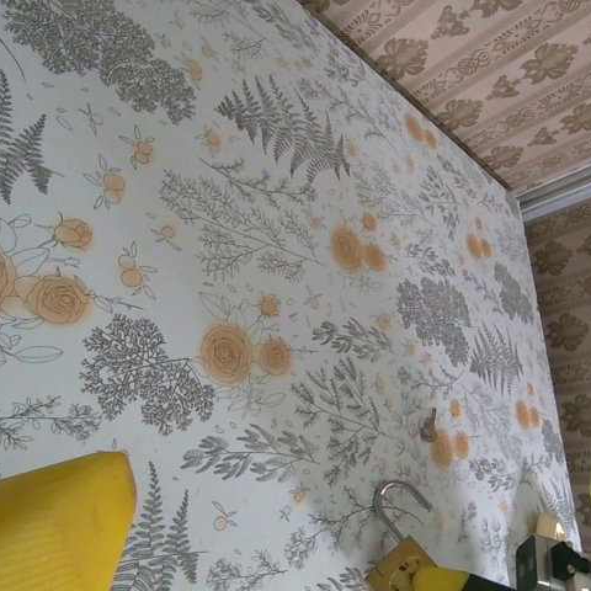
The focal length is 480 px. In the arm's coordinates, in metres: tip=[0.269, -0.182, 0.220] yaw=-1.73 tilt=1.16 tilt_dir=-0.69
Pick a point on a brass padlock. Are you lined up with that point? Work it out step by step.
Brass padlock: at (397, 565)
Spot straight below the gripper: (19, 507)
Gap right in the image ≈ 0.254 m
Gap up in the image ≈ -0.034 m
Image right, in the arm's axes = (cos(yaw), sin(yaw)) = (cos(-1.73), sin(-1.73)) = (-0.159, -0.987)
Image up, in the arm's axes = (-sin(yaw), cos(yaw)) = (0.987, -0.159)
Move = gap right * image right + gap up * image up = 0.254 * (-0.159, -0.987) + (-0.034) * (0.987, -0.159) = (-0.074, -0.245) m
New position = tip + move = (0.269, -0.182) + (-0.074, -0.245) = (0.195, -0.427) m
Distance to move = sqrt((-0.074)^2 + (-0.245)^2) = 0.256 m
Lined up (within 0.02 m)? 0.256 >= 0.02, so no
